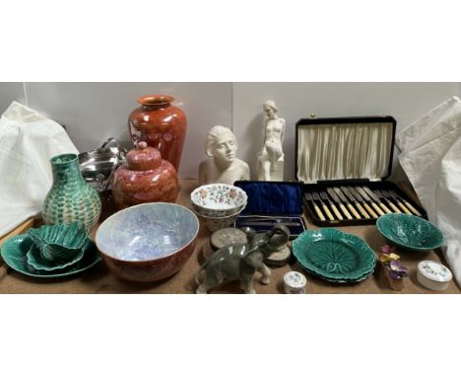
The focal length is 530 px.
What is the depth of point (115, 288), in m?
1.366
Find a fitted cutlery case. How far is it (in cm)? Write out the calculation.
Location: (349, 170)
Edges: (308, 118), (382, 213)
Apparent size = sqrt((382 - 308)**2 + (213 - 118)**2) = 120 px
Physical size ~ 41.4 cm
Distance from the camera = focal length * physical size / apparent size = 530 * 41.4 / 120 = 182.8 cm
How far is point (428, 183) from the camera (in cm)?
166.9
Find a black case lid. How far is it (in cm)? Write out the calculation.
Location: (342, 122)
Edges: (296, 141), (394, 137)
Apparent size = sqrt((394 - 296)**2 + (141 - 137)**2) = 98 px
Physical size ~ 33.4 cm
Distance from the camera = focal length * physical size / apparent size = 530 * 33.4 / 98 = 180.6 cm
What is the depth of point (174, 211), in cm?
154.1
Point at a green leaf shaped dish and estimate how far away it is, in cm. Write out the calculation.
Location: (334, 255)
Edges: (293, 244), (374, 265)
Apparent size = sqrt((374 - 293)**2 + (265 - 244)**2) = 84 px
Physical size ~ 23.7 cm
Distance from the camera = focal length * physical size / apparent size = 530 * 23.7 / 84 = 149.5 cm
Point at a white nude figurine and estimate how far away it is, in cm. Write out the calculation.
Location: (272, 145)
Edges: (271, 180), (273, 101)
Apparent size = sqrt((273 - 271)**2 + (180 - 101)**2) = 79 px
Physical size ~ 25.9 cm
Distance from the camera = focal length * physical size / apparent size = 530 * 25.9 / 79 = 173.8 cm
